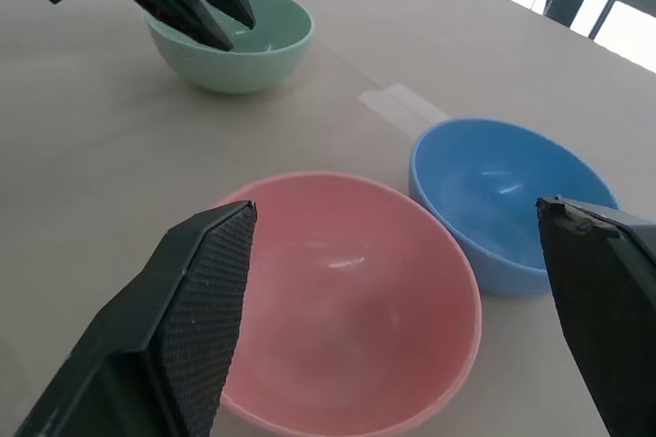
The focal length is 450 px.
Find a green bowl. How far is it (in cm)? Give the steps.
Pixel: (285, 29)
Opposite edges: (167, 62), (313, 21)
Size in the image = √((313 − 167)² + (62 − 21)²) = 152 px
Physical size ≈ 12.4 cm
Depth = focal length × physical size ÷ size in the image = 450 × 12.4 ÷ 152 = 36.7 cm
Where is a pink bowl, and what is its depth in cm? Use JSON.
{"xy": [363, 321], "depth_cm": 23.8}
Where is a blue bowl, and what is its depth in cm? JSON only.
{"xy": [480, 174], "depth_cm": 32.6}
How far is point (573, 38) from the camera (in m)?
0.674
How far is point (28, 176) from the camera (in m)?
0.272
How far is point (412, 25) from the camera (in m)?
0.564
